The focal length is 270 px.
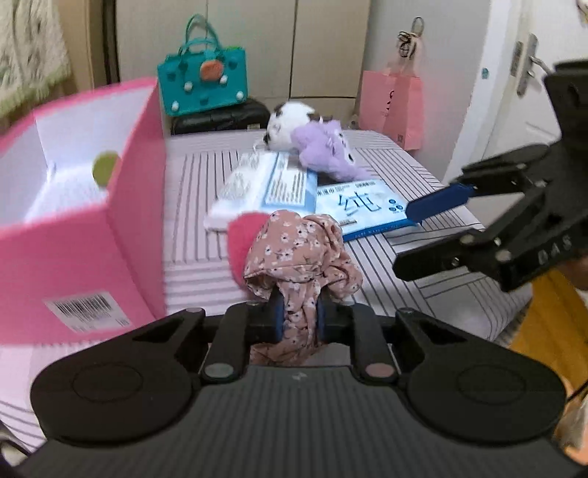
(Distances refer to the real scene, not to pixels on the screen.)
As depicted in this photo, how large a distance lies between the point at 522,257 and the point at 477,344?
5.6 centimetres

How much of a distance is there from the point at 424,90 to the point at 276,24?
625 mm

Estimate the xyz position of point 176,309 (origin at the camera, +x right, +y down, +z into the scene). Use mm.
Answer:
(-89, 61, 182)

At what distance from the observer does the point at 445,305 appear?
8.05 inches

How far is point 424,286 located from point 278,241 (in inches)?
5.94

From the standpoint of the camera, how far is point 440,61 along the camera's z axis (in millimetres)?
691

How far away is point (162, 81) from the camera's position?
0.72 metres

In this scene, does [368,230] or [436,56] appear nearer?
[368,230]

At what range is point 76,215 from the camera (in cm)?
9.0

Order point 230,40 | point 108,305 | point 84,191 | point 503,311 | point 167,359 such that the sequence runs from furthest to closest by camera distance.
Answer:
point 230,40
point 84,191
point 503,311
point 108,305
point 167,359

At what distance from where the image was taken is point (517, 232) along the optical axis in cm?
10.3

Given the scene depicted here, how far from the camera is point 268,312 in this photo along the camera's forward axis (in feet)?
0.34

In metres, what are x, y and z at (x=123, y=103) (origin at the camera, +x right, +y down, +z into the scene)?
(-0.229, -0.164, 0.283)

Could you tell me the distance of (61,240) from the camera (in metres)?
0.09

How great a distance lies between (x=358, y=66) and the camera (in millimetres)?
1108

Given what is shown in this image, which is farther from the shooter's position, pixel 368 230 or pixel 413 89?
pixel 413 89

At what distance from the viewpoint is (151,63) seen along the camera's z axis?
79.4cm

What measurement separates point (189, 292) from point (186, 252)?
0.04 m

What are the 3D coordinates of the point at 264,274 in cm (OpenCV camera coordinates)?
(-1.6, 2.3, 13.4)

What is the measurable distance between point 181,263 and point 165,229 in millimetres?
48

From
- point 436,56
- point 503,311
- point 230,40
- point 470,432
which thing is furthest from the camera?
point 230,40

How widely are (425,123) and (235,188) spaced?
0.83 metres

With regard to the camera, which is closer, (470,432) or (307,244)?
(470,432)
